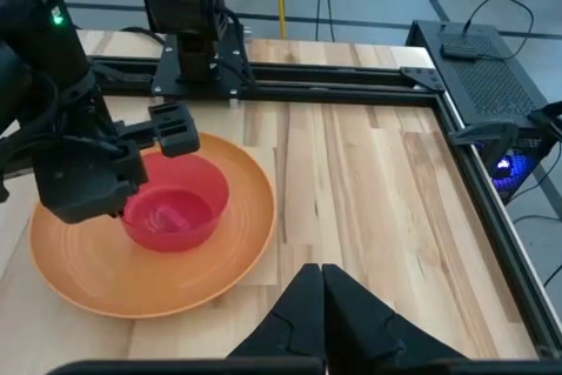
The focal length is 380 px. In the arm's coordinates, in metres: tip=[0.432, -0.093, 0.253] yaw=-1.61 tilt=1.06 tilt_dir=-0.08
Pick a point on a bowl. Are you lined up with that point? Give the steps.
Bowl: pixel (175, 206)
Going straight down, the gripper lands: below the picture
Gap right in the picture: about -0.123 m
Gap up in the picture: about 0.232 m
Picture right, in the arm's axes = (cos(yaw), sin(yaw)) = (cos(-1.61), sin(-1.61)) = (-0.039, -0.999)
Picture up, in the arm's axes = (-sin(yaw), cos(yaw)) = (0.999, -0.039)
Move = gap right * picture right + gap up * picture up = -0.123 * (-0.039, -0.999) + 0.232 * (0.999, -0.039) = (0.237, 0.114) m
Goal = tip + move = (0.432, -0.093) + (0.237, 0.114) = (0.669, 0.021) m
Distance to move = sqrt(0.237^2 + 0.114^2) = 0.263 m
Lined up (within 0.02 m)? 0.263 >= 0.02, so no
